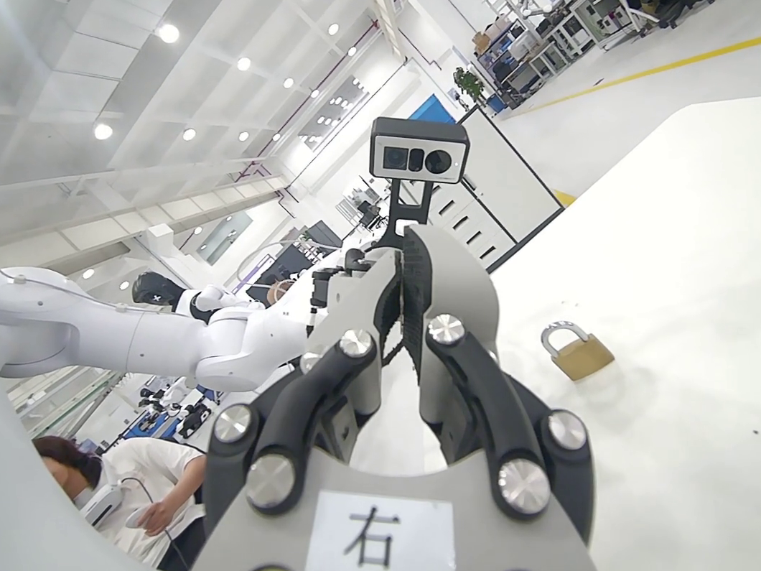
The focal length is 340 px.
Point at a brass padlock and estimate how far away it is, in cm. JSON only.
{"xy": [577, 350], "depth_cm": 30.7}
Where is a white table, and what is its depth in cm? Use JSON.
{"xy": [711, 232], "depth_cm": 31.3}
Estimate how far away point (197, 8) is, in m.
3.452
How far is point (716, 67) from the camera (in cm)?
213.1
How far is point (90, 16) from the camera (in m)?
2.706
